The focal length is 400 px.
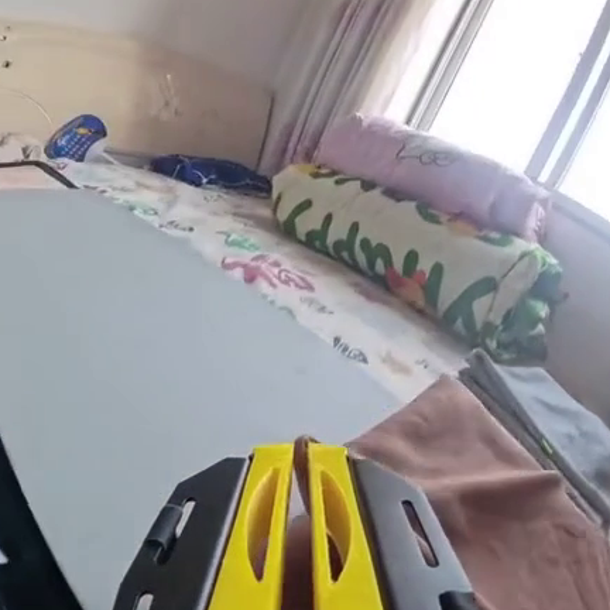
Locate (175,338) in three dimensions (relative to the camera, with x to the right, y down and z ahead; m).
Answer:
(-0.193, 0.043, 0.581)

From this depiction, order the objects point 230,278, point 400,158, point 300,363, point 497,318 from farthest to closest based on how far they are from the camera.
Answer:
point 400,158 > point 497,318 > point 230,278 > point 300,363

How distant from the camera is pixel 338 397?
0.58 metres

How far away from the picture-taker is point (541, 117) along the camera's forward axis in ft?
6.68

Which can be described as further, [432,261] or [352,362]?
[432,261]

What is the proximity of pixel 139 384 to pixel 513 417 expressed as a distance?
794 millimetres

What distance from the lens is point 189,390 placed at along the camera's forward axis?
0.47 m

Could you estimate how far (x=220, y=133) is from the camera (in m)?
2.80

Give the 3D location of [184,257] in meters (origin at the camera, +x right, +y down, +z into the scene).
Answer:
(-0.286, -0.123, 0.949)

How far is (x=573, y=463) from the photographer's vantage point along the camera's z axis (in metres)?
0.71

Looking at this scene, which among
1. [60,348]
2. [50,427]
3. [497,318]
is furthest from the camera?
[497,318]

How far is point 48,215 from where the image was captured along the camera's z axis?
983mm

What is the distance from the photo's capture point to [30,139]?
1754 millimetres

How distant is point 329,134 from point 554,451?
1.75 m

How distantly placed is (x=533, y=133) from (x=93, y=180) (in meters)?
2.27

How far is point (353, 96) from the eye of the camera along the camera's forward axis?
2263 millimetres

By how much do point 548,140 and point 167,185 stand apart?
2036 mm

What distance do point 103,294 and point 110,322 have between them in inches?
4.23

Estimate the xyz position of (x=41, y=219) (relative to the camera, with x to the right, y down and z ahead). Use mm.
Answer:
(-680, -274, 939)

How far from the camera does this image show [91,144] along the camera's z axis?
2.05 metres

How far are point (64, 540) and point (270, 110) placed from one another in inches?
126.78

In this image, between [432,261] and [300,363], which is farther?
[432,261]

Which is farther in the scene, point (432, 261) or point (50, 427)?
point (432, 261)
